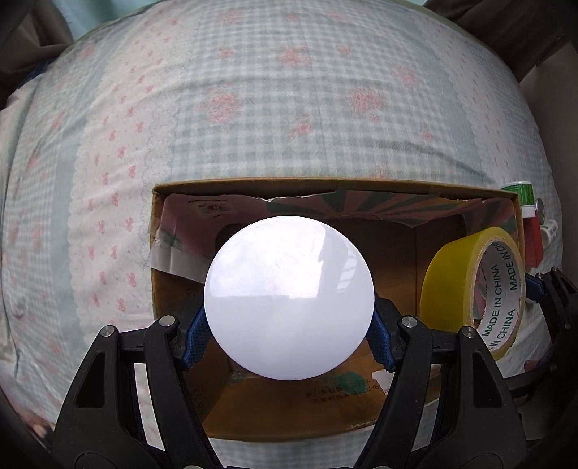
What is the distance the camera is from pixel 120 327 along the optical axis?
0.583 ft

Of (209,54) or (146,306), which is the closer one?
(146,306)

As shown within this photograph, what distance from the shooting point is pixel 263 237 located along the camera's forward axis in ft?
0.280

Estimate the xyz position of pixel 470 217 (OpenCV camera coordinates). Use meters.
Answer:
(0.216, -0.007, 0.199)

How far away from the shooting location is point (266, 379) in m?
0.170

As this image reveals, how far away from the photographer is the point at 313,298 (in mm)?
78

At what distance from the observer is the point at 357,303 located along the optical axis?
7.8cm

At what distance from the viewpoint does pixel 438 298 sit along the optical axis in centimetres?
10.9

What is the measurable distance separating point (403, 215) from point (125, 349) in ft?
0.675

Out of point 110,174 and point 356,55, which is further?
point 356,55

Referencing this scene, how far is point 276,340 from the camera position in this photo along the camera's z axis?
0.237 ft

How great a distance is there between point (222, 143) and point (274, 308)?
18.4 cm

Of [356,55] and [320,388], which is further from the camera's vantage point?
[356,55]

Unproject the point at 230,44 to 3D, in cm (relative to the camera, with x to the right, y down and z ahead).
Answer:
(-8.1, -24.7, 22.6)

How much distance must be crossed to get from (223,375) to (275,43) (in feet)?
1.283

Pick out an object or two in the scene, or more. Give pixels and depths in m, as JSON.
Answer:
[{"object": "cardboard box", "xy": [340, 391], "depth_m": 0.138}]

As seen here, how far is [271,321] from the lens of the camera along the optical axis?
0.245 feet

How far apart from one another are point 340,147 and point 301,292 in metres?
0.179
